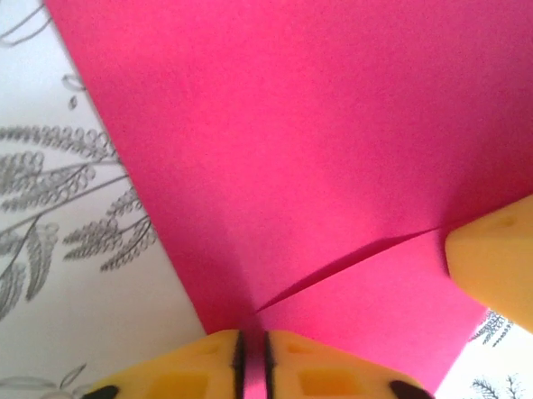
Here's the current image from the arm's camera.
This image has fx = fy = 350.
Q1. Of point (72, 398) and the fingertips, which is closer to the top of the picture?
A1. the fingertips

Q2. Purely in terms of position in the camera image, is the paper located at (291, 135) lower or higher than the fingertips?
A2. higher

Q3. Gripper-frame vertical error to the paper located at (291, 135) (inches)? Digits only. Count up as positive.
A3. 2.1

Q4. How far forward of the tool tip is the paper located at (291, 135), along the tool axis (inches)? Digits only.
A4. 0.7

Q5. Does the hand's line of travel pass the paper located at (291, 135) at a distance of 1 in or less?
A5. no

